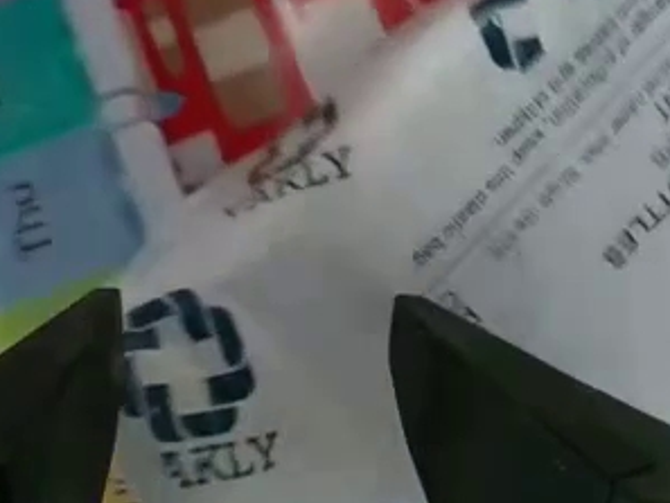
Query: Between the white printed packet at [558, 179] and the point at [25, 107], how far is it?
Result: Around 10.9 cm.
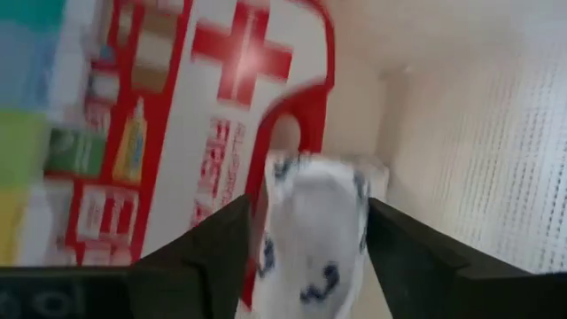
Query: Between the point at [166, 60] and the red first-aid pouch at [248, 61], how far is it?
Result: Around 4.2 cm.
